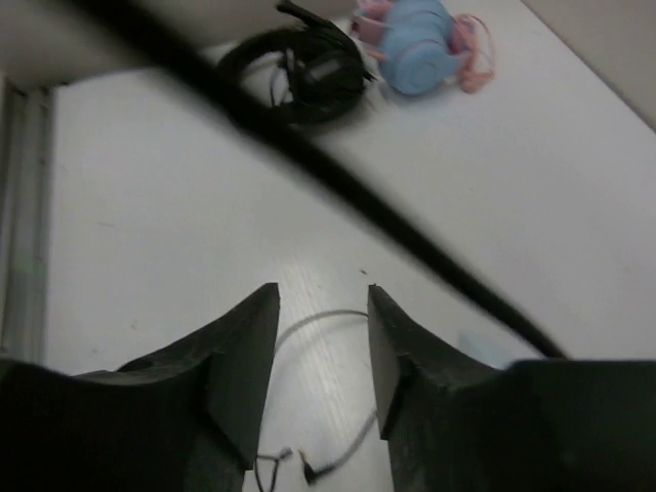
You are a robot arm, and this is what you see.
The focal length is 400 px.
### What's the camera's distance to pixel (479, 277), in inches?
Maybe 15.3 in.

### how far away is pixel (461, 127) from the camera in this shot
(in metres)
About 0.487 m.

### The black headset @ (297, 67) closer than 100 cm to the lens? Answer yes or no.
Yes.

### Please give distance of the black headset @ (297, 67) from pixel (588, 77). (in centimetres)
Best guess: 38.1 cm.

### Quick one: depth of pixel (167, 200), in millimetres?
Close to 452 mm.

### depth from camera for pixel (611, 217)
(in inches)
It's about 16.3 in away.

